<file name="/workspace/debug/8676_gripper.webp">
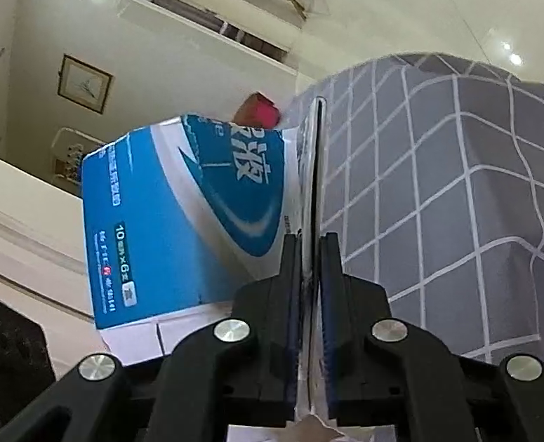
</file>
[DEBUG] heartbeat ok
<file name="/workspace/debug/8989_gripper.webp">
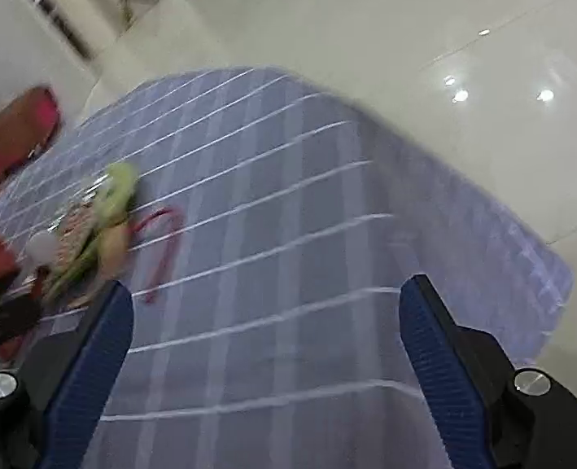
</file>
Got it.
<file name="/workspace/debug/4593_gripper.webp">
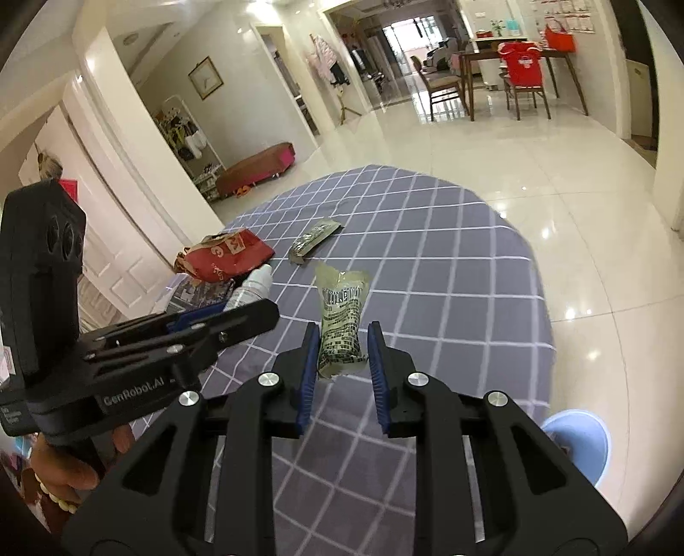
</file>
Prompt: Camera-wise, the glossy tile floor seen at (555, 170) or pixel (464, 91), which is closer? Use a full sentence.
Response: Between the glossy tile floor seen at (555, 170) and pixel (464, 91), the lens is nearest to the glossy tile floor seen at (555, 170).

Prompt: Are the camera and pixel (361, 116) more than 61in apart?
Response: yes

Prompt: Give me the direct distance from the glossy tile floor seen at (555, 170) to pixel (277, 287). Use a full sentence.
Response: A straight line from the glossy tile floor seen at (555, 170) to pixel (277, 287) would be 71.9in long.

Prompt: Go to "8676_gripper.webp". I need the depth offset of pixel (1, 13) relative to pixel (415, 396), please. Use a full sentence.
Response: Subtracting the depth of pixel (415, 396) from that of pixel (1, 13) gives 102.1in.

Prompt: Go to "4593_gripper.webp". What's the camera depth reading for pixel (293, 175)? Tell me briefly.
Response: The camera depth at pixel (293, 175) is 111.3in.

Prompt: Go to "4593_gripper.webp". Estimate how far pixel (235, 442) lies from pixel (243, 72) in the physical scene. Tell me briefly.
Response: Pixel (243, 72) and pixel (235, 442) sit about 135.1in from each other.

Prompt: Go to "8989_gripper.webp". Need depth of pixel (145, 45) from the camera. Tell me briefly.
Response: The distance between the lens and pixel (145, 45) is 130.9in.

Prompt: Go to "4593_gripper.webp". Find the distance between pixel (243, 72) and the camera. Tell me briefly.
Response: Pixel (243, 72) lies at roughly 91.6in from the camera.

